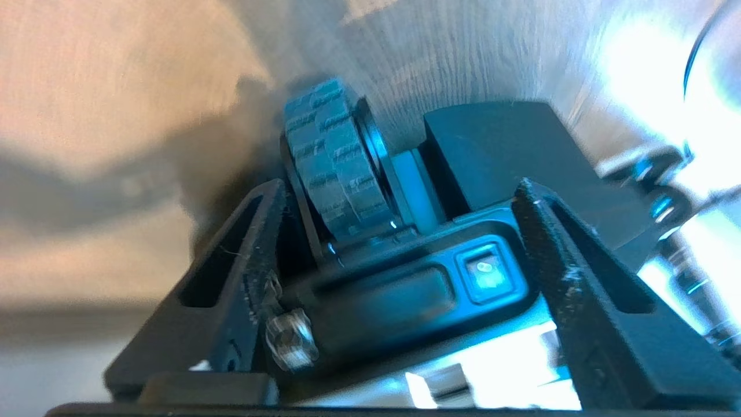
Question: will need to grip the ribbed black wheel, how wide is it
In cm, please. A rough figure will do. Answer in JSON.
Answer: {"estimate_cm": 5}

